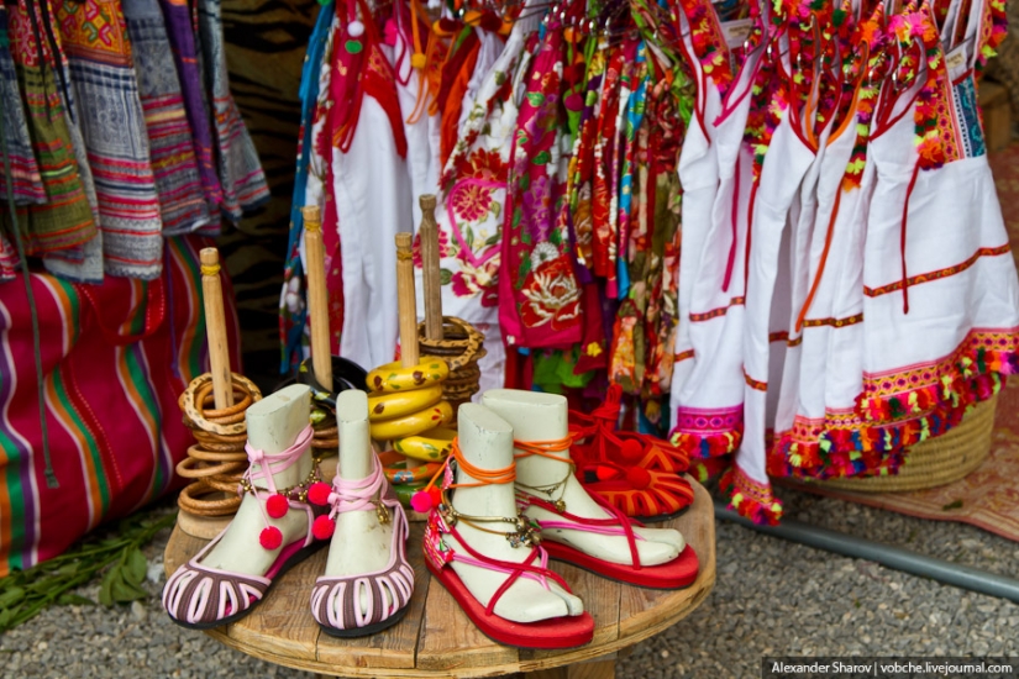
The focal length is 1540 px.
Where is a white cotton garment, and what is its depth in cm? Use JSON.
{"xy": [770, 285], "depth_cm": 186.4}
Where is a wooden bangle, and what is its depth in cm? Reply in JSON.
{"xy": [406, 375], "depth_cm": 154.0}
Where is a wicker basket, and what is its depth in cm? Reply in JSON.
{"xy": [935, 457], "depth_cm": 223.0}
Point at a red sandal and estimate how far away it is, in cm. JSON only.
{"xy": [513, 570], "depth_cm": 141.3}
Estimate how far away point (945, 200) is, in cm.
178.6
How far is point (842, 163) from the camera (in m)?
1.798
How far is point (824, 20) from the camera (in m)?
1.747
